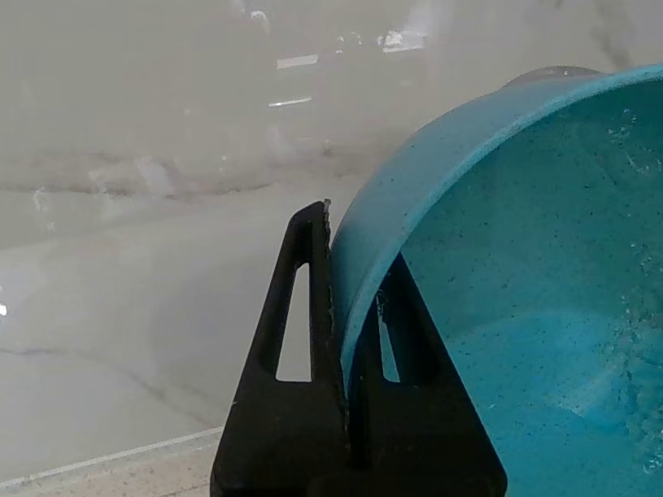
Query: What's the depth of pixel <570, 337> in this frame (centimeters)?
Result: 17.0 cm.
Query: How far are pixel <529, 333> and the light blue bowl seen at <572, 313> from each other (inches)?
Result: My estimate is 0.6 in.
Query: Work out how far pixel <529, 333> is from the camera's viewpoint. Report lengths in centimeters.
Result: It's 17.0 cm away.
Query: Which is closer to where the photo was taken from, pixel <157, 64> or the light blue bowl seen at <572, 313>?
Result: Closer: the light blue bowl seen at <572, 313>
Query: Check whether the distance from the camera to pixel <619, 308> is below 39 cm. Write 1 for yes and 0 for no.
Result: 1
